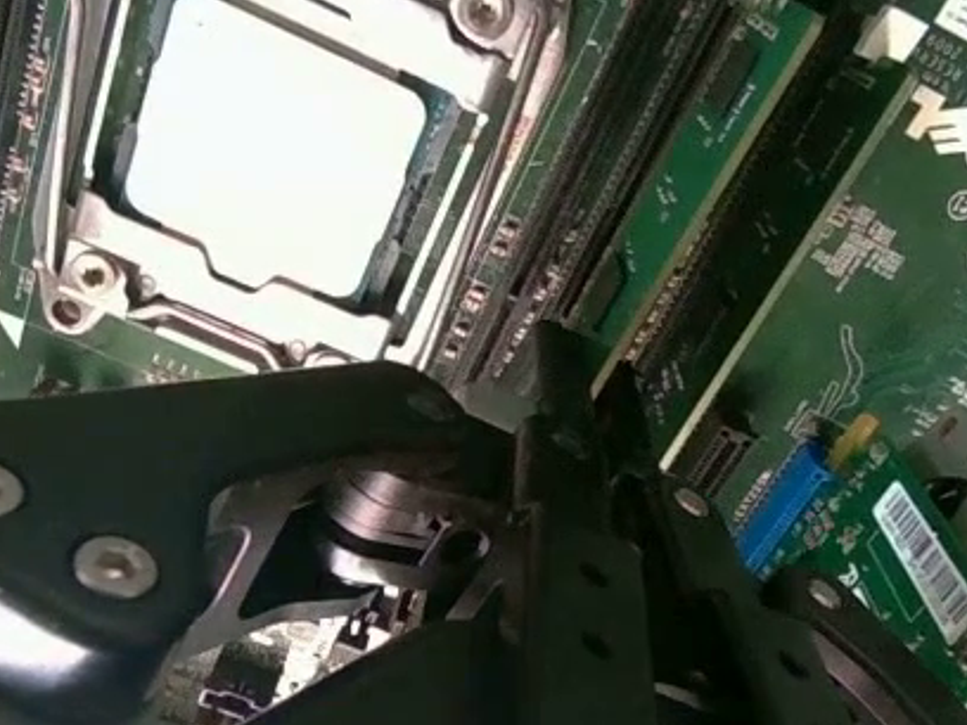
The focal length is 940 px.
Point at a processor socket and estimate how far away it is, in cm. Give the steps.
Position in the image: (309, 91)
Edge pixels: (72, 85), (517, 160)
Size in pixels = √((517 − 72)² + (160 − 85)²) = 451 px
Real size ≈ 7.6 cm
Distance from the camera = focal length × real size / size in pixels = 940 × 7.6 / 451 = 15.8 cm
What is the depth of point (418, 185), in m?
0.159
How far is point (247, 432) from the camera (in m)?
0.096
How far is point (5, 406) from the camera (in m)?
0.082
